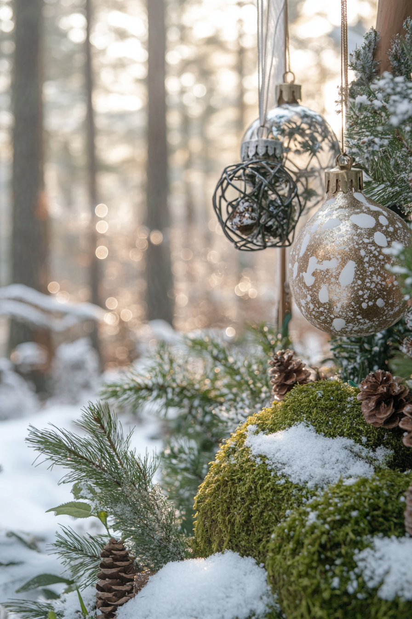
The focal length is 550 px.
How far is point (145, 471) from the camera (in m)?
0.359
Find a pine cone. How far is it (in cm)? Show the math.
Pixel: (286, 373)
Edge pixels: (282, 399), (291, 350)
Span in the image = √((291 − 282)² + (399 − 350)²) = 50 px
Real span ≈ 3.6 cm
Distance from the camera = focal length × real span ÷ span in the image = 550 × 3.6 ÷ 50 = 39.6 cm
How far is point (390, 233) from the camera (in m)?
0.336
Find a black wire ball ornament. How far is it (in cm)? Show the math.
Pixel: (257, 201)
Edge pixels: (255, 250), (261, 139)
Span in the image = √((261 − 255)² + (250 − 139)²) = 111 px
Real span ≈ 8.5 cm
Distance from the camera = focal length × real span ÷ span in the image = 550 × 8.5 ÷ 111 = 42.1 cm
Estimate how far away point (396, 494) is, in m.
0.291
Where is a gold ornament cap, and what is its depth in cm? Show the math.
Pixel: (343, 176)
Edge pixels: (326, 192), (352, 161)
Span in the image = √((352 − 326)² + (192 − 161)²) = 40 px
Real span ≈ 2.7 cm
Distance from the camera = focal length × real span ÷ span in the image = 550 × 2.7 ÷ 40 = 37.1 cm
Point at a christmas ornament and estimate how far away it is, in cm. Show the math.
Pixel: (298, 141)
Edge pixels: (278, 86), (322, 197)
Span in the image = √((322 − 278)² + (197 − 86)²) = 119 px
Real span ≈ 9.4 cm
Distance from the camera = focal length × real span ÷ span in the image = 550 × 9.4 ÷ 119 = 43.4 cm
